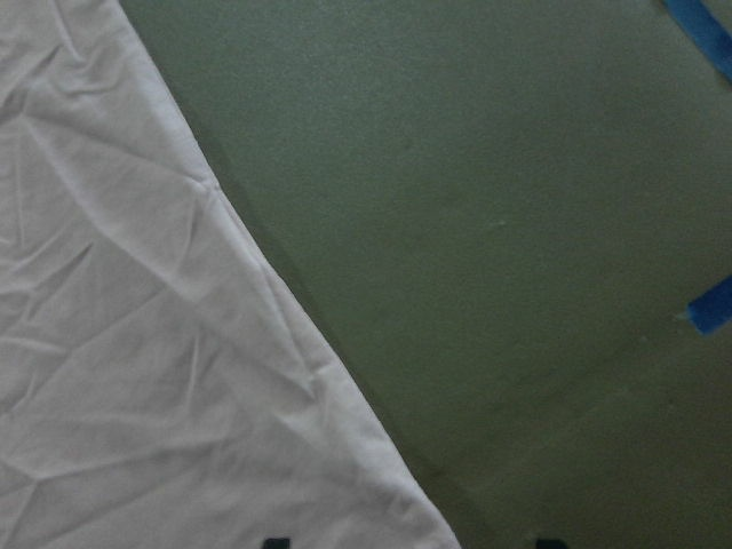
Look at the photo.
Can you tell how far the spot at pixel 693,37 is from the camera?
about 16.5cm
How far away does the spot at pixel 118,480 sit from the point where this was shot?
about 16.5cm
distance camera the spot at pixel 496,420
about 15.6cm
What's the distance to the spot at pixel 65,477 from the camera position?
about 16.8cm
